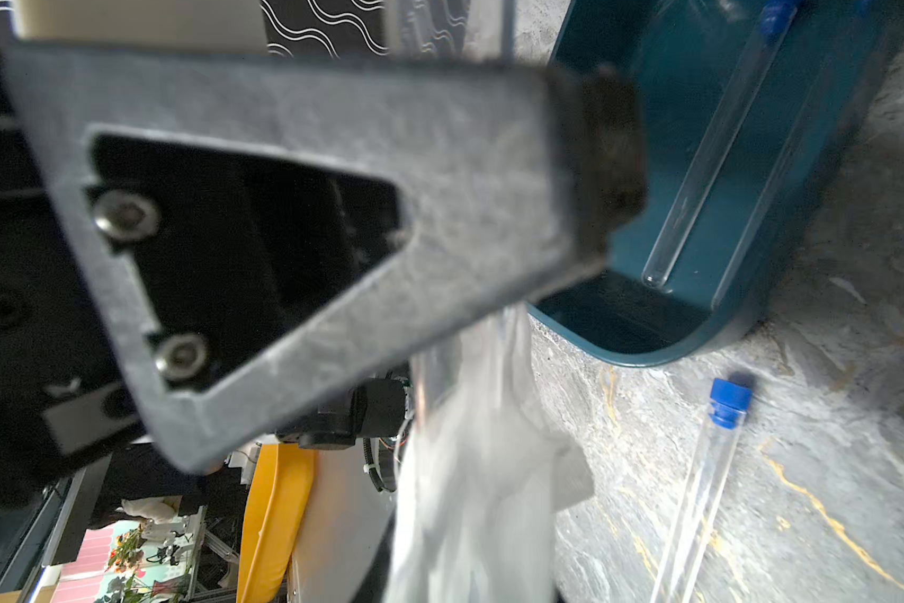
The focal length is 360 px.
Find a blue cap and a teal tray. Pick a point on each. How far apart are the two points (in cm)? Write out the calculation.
Blue cap: pixel (730, 396), depth ≈ 17.0 cm
Teal tray: pixel (662, 23), depth ≈ 24.6 cm
Gap in the image plane ≈ 21.8 cm
Depth gap = 24.6 - 17.0 = 7.6 cm
Straight-line distance = sqrt(gap in the image plane^2 + depth gap^2) = sqrt(21.8^2 + 7.6^2) = 23.1 cm
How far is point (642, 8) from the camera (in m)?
0.247
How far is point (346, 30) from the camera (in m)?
0.518
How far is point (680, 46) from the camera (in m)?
0.233
